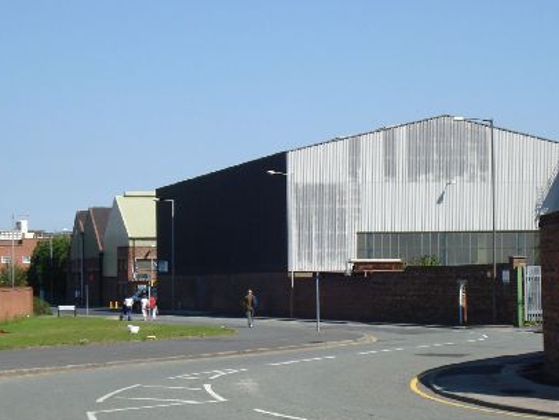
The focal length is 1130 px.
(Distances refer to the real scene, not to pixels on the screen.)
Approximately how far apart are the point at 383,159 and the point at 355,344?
3379 centimetres

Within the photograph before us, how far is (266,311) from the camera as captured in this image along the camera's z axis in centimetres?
7465

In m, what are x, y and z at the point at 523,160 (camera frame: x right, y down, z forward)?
(15.60, -3.16, 73.04)

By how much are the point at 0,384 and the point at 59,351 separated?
10.4m

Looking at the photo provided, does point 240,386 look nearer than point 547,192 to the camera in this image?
Yes

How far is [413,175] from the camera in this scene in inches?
2829

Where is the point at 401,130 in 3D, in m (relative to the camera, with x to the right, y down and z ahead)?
(7.64, -5.01, 71.57)

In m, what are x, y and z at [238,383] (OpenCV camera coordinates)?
(-0.84, 3.60, 23.47)

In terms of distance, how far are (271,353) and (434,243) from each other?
128 ft

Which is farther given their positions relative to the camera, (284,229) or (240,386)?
(284,229)

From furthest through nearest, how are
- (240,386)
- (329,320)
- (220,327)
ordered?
(329,320)
(220,327)
(240,386)

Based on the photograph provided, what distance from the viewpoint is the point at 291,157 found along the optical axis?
70.9m

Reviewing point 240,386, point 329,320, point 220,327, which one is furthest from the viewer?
point 329,320

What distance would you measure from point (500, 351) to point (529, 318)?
18.5 m

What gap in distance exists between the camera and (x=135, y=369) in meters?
28.3

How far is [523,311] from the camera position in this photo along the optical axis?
50006 millimetres

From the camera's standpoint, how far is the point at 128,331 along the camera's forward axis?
45.2 metres

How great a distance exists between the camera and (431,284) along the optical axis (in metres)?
56.5

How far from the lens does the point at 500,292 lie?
52.0m

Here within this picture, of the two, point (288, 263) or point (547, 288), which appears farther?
point (288, 263)

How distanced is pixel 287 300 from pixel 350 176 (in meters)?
8.81

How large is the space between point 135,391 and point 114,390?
0.59m

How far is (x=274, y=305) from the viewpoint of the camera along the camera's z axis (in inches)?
2908
